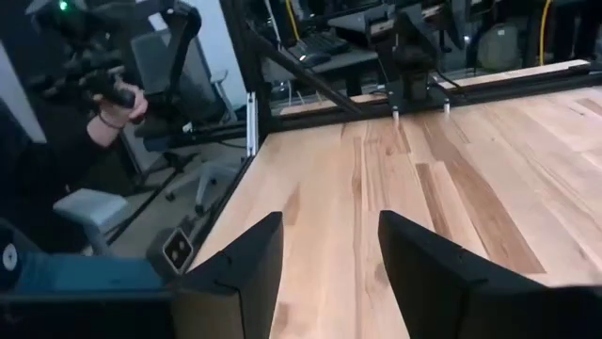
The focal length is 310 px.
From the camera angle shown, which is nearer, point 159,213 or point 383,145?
point 383,145

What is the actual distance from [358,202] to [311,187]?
0.311 ft

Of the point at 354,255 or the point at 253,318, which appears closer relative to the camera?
the point at 253,318

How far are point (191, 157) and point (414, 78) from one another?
95.50 inches

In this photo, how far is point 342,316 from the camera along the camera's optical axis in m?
0.299

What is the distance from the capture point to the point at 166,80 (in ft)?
2.626

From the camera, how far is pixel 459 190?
424 mm

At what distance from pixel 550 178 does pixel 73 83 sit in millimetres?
752

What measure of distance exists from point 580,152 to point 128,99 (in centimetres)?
78.0

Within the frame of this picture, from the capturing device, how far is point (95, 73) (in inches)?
21.68

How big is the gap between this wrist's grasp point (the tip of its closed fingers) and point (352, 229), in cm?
30.6

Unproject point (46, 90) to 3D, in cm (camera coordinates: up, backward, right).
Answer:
(13.1, -50.0, -42.8)

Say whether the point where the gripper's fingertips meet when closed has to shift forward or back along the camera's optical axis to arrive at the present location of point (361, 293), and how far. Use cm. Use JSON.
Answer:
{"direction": "forward", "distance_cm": 20.8}

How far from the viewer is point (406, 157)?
529mm

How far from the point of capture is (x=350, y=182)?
503 millimetres

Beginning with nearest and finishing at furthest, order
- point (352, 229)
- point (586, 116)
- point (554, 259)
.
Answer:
point (554, 259), point (352, 229), point (586, 116)

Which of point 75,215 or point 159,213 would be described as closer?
point 75,215

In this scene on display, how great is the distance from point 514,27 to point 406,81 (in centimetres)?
307.4

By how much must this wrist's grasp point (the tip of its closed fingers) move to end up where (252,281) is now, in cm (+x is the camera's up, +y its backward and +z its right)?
(-0.5, 4.4, -2.2)

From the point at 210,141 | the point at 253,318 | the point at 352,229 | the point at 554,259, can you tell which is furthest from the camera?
the point at 210,141

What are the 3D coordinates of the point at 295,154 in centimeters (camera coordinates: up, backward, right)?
(3.3, -63.6, -2.2)

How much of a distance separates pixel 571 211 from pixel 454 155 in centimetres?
17.9

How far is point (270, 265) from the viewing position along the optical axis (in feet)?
0.267

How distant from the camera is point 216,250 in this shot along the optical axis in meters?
0.429

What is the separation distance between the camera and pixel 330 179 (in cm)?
52.5

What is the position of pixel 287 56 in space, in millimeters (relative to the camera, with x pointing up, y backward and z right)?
(245, -656, -41)

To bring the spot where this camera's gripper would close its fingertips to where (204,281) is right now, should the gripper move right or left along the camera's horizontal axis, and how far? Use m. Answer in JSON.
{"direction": "left", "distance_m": 0.031}
